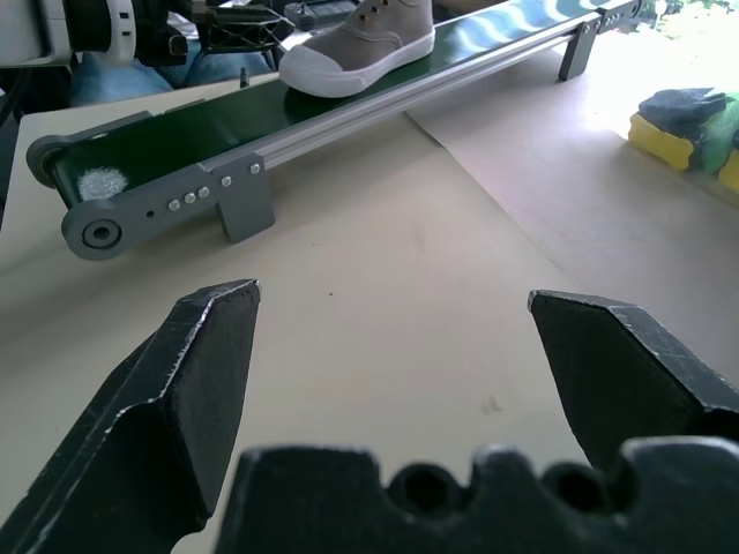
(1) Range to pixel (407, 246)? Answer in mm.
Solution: About 358 mm.
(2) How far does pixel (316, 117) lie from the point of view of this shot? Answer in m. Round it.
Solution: About 0.35 m.
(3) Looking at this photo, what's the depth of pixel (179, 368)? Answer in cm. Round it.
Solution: About 6 cm.
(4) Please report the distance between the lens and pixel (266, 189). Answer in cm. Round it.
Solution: About 34 cm.
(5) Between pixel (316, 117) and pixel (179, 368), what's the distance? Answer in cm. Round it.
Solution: About 32 cm.
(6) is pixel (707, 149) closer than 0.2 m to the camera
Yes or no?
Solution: No.
